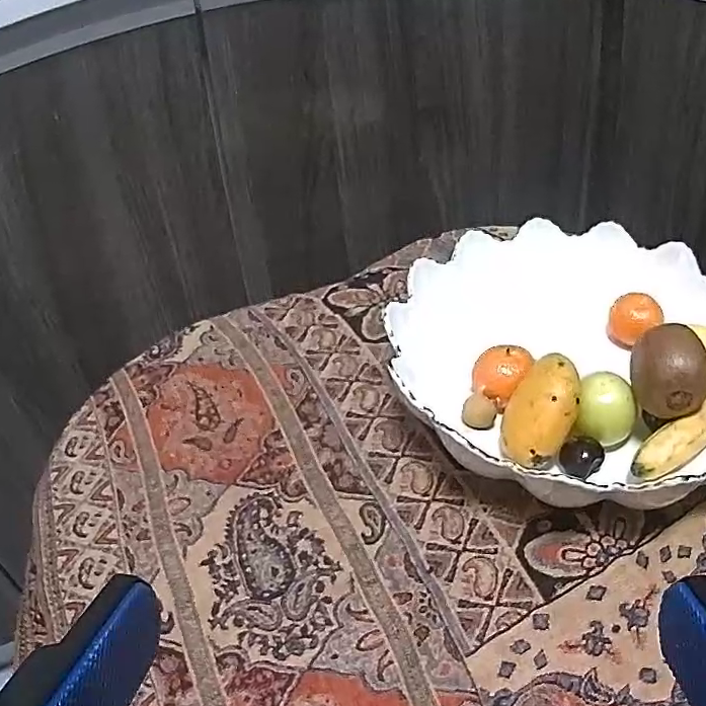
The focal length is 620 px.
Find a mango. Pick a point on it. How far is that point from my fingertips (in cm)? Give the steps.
Where the fingertips would meet: pixel (408, 566), depth ≈ 13.1 cm
Mango: pixel (539, 408), depth ≈ 36.7 cm
Forward = object depth − fingertip depth = 36.7 − 13.1 = 23.6 cm
Right of the fingertips ≈ 7.7 cm
Down from the fingertips ≈ -3.2 cm
Total distance = √(forward² + right² + down²) = √(23.6² + 7.7² + (-3.2)²) = 25.0 cm
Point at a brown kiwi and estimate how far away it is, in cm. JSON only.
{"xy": [671, 370], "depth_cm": 35.4}
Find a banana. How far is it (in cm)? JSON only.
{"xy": [682, 434], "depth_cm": 36.2}
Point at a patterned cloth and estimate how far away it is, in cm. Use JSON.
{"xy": [314, 628], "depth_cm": 32.1}
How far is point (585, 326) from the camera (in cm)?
49.6
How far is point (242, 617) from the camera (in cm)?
32.1
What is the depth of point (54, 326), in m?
0.51
